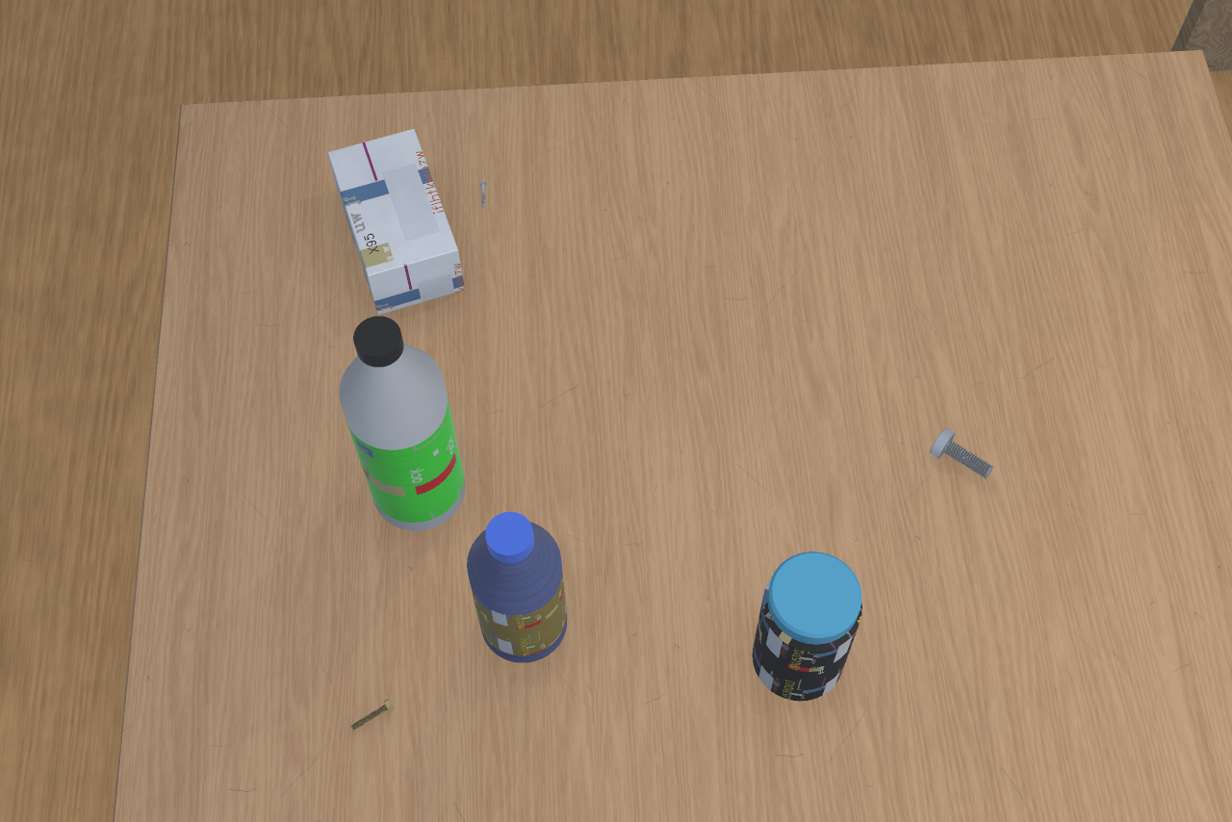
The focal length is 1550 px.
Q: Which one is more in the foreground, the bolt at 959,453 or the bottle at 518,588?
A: The bottle
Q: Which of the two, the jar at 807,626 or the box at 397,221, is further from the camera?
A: The box
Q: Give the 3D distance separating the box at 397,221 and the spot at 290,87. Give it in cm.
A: 138.6 centimeters
